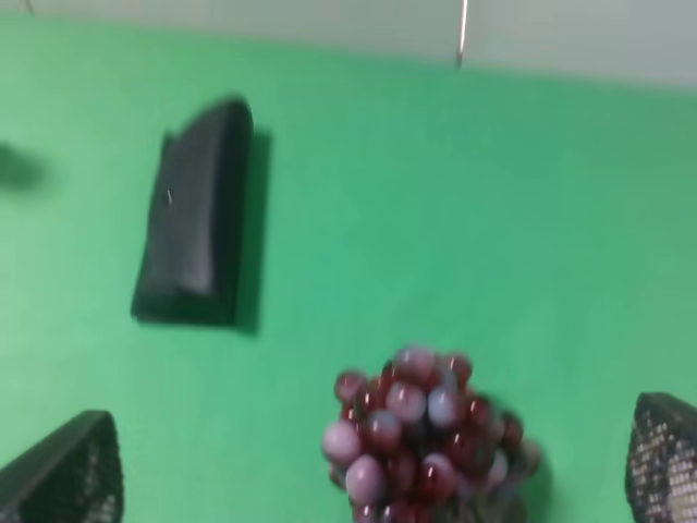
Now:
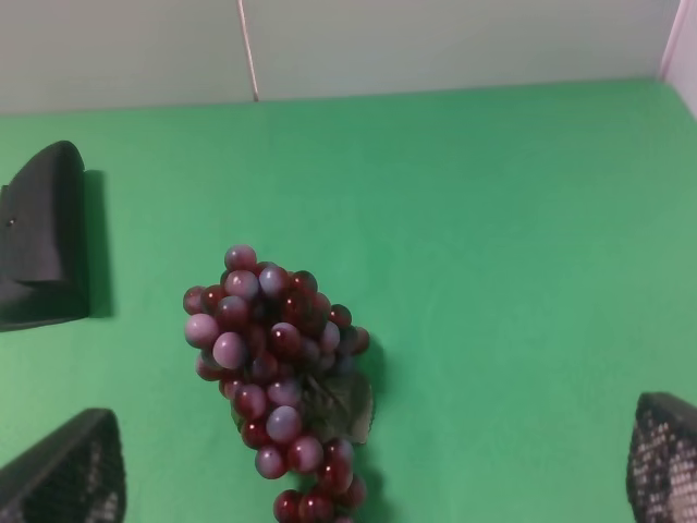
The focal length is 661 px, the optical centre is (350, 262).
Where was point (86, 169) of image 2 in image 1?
[254, 129]
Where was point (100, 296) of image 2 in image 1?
[247, 301]
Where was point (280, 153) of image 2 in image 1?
[475, 152]
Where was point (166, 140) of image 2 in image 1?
[347, 106]
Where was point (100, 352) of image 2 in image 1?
[236, 378]
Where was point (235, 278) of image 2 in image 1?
[401, 392]
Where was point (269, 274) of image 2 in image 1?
[442, 398]
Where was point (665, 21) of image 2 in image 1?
out of view
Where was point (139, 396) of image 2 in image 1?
[268, 447]
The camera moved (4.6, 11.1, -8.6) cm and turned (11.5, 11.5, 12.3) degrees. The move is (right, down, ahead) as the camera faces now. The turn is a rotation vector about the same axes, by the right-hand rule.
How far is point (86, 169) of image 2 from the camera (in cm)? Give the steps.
Match in image 1: (254, 129)
Lens distortion: small
With the camera's turn undone = (254, 129) rotated by (-11.5, -11.5, -12.3) degrees = (103, 298)
Disparity in y = 298 - 169 = 129 px
Pixels from centre = 298 - 262 = 36 px
Depth = (focal length · move down - pixels from centre · move ahead) / disparity = (661 · 11.1 - 36 · (-8.6)) / 129 = (7337.1 - (-309.6)) / 129 = 7646.7 / 129 = 59.3 cm
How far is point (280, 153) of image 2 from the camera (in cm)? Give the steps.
Match in image 1: (475, 152)
Lens distortion: small
With the camera's turn undone = (475, 152) rotated by (-11.5, -11.5, -12.3) degrees = (329, 276)
Disparity in y = 276 - 153 = 123 px
Pixels from centre = 276 - 262 = 14 px
Depth = (focal length · move down - pixels from centre · move ahead) / disparity = (661 · 11.1 - 14 · (-8.6)) / 123 = (7337.1 - (-120.4)) / 123 = 7457.5 / 123 = 60.6 cm
